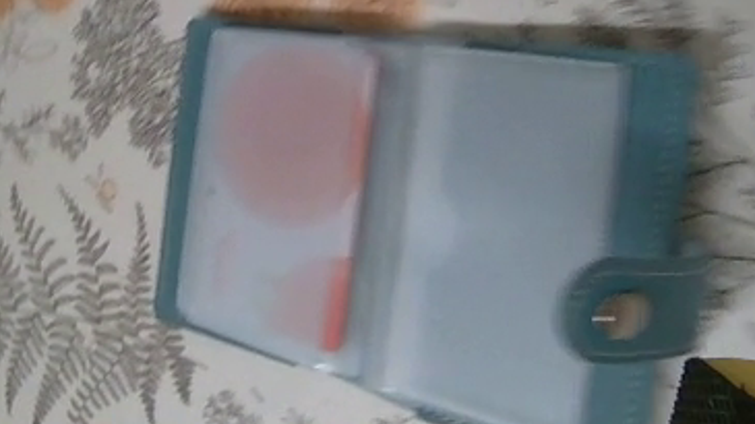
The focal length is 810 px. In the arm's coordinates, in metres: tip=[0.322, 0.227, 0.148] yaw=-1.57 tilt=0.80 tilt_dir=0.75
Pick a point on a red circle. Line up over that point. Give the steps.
Red circle: at (288, 133)
Where the gripper would land: (588, 285)
Offset right in the picture ≈ -0.084 m
Offset up in the picture ≈ 0.042 m
Picture right, in the arm's axes = (cos(yaw), sin(yaw)) = (cos(-1.57), sin(-1.57)) = (0.001, -1.000)
Picture up, in the arm's axes = (-sin(yaw), cos(yaw)) = (1.000, 0.001)
Move = offset right × picture right + offset up × picture up = -0.084 × (0.001, -1.000) + 0.042 × (1.000, 0.001) = (0.042, 0.084) m
Goal = tip + move = (0.322, 0.227) + (0.042, 0.084) = (0.364, 0.311) m
Length of the move = √(0.042² + 0.084²) = 0.094 m
Lined up to begin with (within 0.02 m)? 0.094 ≥ 0.02, so no
